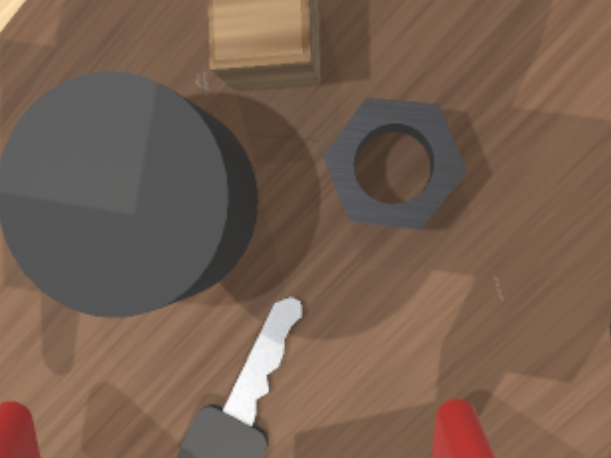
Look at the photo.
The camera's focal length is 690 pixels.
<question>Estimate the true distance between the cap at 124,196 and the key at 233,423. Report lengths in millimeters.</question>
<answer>roughly 62 millimeters</answer>
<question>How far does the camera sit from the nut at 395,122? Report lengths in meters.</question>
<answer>roughly 0.146 meters</answer>
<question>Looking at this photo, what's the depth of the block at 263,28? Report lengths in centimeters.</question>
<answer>roughly 13.8 centimeters</answer>
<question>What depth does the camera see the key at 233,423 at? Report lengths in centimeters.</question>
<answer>roughly 16.1 centimeters</answer>
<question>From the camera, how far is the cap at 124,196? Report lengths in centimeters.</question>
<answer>roughly 13.4 centimeters</answer>
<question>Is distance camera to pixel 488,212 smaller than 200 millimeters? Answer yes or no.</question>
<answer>yes</answer>
